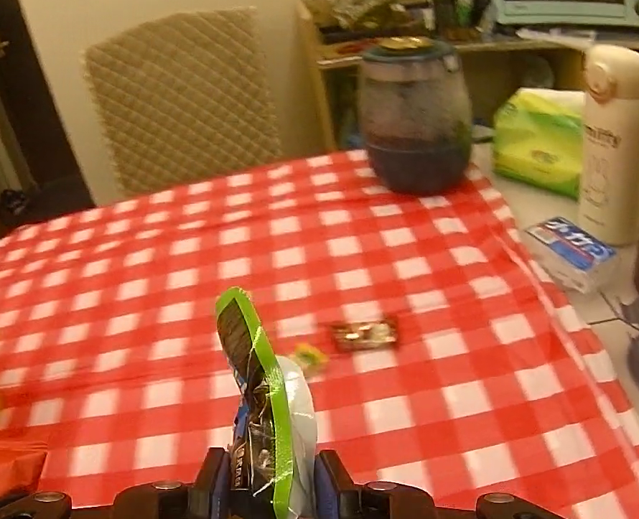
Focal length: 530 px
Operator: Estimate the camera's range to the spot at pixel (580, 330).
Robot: 386 millimetres
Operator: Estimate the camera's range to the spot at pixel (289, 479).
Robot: 121 millimetres
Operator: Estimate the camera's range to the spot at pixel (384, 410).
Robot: 357 millimetres
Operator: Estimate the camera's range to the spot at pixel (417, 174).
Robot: 584 millimetres
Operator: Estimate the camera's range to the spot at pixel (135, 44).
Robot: 1159 millimetres
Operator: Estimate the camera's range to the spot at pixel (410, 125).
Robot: 559 millimetres
